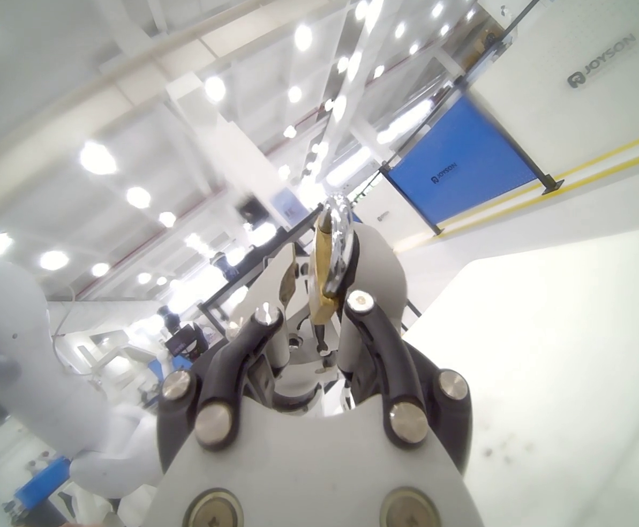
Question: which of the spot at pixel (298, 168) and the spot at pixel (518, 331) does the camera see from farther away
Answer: The spot at pixel (298, 168)

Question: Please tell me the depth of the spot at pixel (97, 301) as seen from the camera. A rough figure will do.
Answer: Roughly 5.3 m

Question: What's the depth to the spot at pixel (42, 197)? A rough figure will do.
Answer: Roughly 2.9 m

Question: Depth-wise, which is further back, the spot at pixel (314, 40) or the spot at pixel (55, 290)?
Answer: The spot at pixel (55, 290)

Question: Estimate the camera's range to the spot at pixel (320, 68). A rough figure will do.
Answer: Roughly 4.1 m

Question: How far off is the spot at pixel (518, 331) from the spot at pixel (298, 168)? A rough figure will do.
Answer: Roughly 6.2 m

